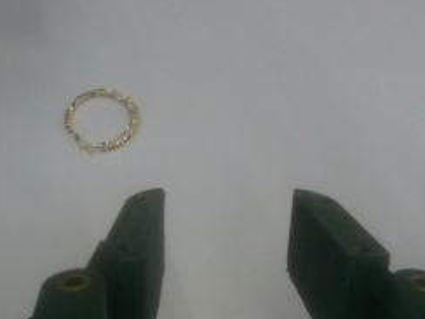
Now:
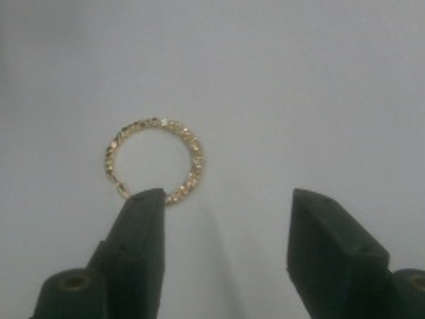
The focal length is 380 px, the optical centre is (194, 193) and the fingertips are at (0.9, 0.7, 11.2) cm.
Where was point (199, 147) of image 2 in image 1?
[135, 108]
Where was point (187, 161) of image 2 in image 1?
[126, 119]
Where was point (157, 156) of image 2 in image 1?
[105, 116]
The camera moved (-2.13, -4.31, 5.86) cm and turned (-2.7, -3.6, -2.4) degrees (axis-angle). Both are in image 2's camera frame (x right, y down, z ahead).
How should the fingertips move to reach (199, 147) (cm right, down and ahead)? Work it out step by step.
Same point in image 1: (135, 108)
Lens distortion: small
Corrected for the turn = (135, 108) rotated by (2.7, 3.6, 2.4) degrees = (163, 88)
Shift in y = 88 - 147 = -59 px
Pixels from centre = 88 - 193 = -105 px
Depth = (focal length · move down - pixels from centre · move ahead) / shift = (380 · (-4.31) - (-105) · 5.86) / (-59) = (-1637.8 - (-615.3)) / (-59) = -1022.5 / (-59) = 17.3 cm
Right of the camera = (x - centre x) · depth / focal length = (199 - 194) · 17.3 / 380 = 0.2 cm
Down from the camera = (y - centre y) · depth / focal length = (147 - 193) · 17.3 / 380 = -2.1 cm
Offset = (right, down, depth) - fingertips = (0.2, -2.1, 17.3) - (0.9, 0.7, 11.2) = (-0.7, -2.8, 6.1) cm
Between the fingers? no
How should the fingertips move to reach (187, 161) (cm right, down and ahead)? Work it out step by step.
Same point in image 1: (126, 119)
Lens distortion: small
Corrected for the turn = (126, 119) rotated by (2.7, 3.6, 2.4) degrees = (153, 99)
Shift in y = 99 - 161 = -62 px
Pixels from centre = 99 - 193 = -94 px
Depth = (focal length · move down - pixels from centre · move ahead) / shift = (380 · (-4.31) - (-94) · 5.86) / (-62) = (-1637.8 - (-550.84)) / (-62) = -1086.96 / (-62) = 17.5 cm
Right of the camera = (x - centre x) · depth / focal length = (187 - 194) · 17.5 / 380 = -0.3 cm
Down from the camera = (y - centre y) · depth / focal length = (161 - 193) · 17.5 / 380 = -1.5 cm
Offset = (right, down, depth) - fingertips = (-0.3, -1.5, 17.5) - (0.9, 0.7, 11.2) = (-1.2, -2.2, 6.3) cm
Between the fingers? no
